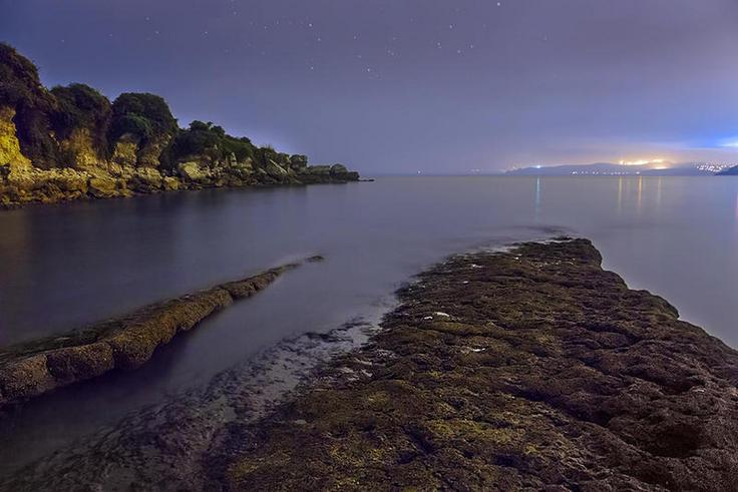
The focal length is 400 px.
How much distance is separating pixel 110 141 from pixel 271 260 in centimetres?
4409

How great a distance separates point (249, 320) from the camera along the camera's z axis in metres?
9.40

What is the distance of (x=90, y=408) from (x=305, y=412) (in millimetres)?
3181

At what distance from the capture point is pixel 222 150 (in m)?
66.6

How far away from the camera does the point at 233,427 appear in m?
5.20

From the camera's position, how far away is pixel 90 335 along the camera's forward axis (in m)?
8.03

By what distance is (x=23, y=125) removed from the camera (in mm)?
37812

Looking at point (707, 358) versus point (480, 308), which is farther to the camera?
point (480, 308)

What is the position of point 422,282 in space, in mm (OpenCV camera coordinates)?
(1666, 1121, 12523)

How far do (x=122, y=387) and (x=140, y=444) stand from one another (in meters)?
1.80

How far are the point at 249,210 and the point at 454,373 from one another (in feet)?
104

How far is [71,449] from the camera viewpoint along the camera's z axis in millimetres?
4875

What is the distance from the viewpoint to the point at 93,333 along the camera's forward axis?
8141 mm

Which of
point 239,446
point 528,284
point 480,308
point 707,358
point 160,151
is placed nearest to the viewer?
point 239,446

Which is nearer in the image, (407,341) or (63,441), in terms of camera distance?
(63,441)

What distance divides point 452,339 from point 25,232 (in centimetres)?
2391

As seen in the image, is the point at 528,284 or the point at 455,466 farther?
the point at 528,284

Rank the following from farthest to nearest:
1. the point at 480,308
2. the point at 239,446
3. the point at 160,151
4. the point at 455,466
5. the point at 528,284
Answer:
the point at 160,151 > the point at 528,284 > the point at 480,308 > the point at 239,446 > the point at 455,466

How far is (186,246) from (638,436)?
18864mm

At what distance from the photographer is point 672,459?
3.93 meters

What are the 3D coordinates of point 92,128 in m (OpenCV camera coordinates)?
(-31.17, -13.24, 45.50)

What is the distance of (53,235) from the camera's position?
20406mm

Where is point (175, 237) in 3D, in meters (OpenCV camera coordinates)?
(-10.16, -0.42, 21.23)
